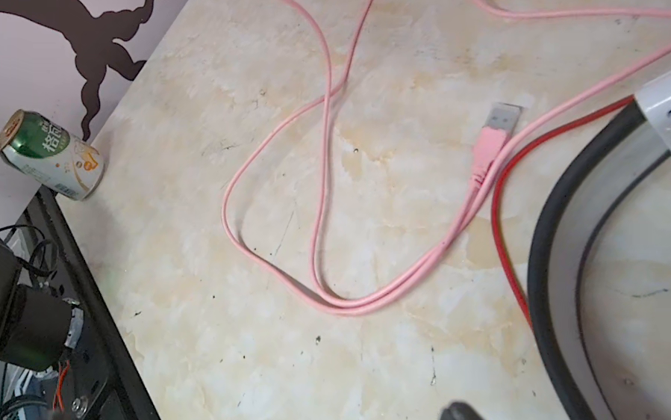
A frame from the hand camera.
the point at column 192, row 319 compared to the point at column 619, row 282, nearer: The point at column 619, row 282.
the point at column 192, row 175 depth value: 47.4cm.
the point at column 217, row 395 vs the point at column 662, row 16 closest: The point at column 662, row 16.
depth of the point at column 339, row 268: 33.5cm.
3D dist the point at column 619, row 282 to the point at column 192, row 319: 27.8cm.
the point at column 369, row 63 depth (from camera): 39.7cm.
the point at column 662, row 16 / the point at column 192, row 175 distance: 36.9cm.
